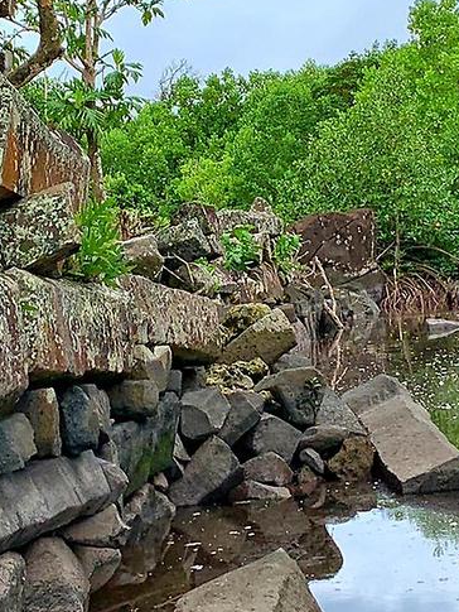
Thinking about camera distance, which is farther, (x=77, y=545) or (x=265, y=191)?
(x=265, y=191)

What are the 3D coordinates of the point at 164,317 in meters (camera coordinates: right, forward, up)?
(-0.48, 9.48, -0.08)

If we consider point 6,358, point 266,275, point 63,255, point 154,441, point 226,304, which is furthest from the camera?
point 266,275

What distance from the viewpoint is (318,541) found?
798 centimetres

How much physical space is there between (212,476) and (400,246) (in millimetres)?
23070

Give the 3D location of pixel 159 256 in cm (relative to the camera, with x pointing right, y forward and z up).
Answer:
(-57, 1035, 40)

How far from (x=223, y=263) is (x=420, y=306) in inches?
489

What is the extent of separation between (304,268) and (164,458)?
1604 cm

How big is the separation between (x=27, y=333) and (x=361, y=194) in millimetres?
25221

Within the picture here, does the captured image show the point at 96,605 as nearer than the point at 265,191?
Yes

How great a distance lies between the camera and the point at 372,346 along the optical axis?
20.6 m

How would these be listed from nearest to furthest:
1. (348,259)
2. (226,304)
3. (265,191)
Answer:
(226,304)
(348,259)
(265,191)

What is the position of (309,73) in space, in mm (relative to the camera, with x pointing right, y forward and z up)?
(3155, 49494, 9128)

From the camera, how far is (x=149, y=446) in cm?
854

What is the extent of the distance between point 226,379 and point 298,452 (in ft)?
3.97

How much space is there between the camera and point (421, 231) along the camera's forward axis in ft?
103

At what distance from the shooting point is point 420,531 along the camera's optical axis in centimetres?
800

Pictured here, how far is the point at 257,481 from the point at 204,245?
238 inches

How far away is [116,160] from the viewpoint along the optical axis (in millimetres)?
49242

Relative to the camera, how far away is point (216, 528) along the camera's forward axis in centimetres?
846

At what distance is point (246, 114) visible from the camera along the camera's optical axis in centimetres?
4655

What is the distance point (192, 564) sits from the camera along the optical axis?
7.65 metres

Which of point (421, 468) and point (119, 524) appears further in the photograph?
point (421, 468)
